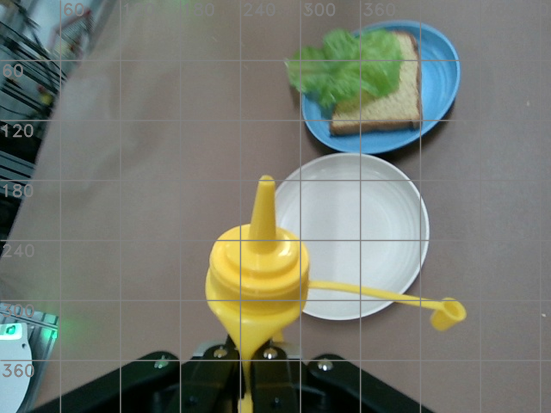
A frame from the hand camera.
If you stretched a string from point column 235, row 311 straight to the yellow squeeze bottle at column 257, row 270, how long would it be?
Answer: 0.019 metres
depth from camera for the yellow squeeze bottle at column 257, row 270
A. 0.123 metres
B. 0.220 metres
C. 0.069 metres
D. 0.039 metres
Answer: A
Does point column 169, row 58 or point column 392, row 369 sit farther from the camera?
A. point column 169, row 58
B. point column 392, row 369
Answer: A
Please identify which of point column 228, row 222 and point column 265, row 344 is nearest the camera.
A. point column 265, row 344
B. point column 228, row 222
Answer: A
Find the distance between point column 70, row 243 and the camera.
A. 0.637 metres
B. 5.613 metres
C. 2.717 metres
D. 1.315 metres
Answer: A
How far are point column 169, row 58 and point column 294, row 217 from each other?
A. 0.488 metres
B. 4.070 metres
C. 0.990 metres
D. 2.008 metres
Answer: A
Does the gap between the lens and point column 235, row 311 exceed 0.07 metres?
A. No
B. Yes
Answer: B
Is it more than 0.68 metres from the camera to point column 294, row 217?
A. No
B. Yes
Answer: A
